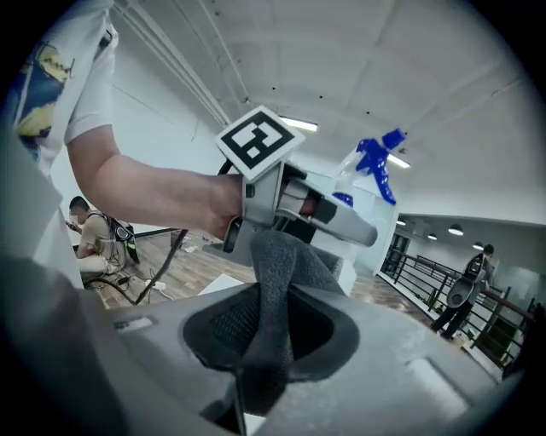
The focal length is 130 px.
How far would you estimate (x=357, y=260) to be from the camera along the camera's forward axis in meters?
3.331

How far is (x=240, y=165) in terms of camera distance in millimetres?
105

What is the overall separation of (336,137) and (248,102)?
8.416ft

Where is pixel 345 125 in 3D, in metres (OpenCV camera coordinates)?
(1.744, -2.299, 2.518)

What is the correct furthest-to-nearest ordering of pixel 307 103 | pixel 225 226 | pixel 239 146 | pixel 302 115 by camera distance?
pixel 302 115 → pixel 307 103 → pixel 225 226 → pixel 239 146

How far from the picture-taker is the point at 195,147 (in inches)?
95.19

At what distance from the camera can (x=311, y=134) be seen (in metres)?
3.208

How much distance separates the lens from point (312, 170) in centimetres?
329.7

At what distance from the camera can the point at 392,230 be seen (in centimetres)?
310.8

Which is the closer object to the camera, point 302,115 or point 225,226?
point 225,226

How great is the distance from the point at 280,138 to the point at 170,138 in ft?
9.527

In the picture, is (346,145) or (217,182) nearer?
(217,182)

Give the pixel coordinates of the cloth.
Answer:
(278,285)

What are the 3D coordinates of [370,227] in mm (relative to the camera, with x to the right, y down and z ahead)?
(97, 9, 113)

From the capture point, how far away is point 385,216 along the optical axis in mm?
3157

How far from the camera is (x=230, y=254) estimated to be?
0.132m

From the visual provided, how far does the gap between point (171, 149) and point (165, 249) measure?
183.1 centimetres

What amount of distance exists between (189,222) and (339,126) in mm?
3825
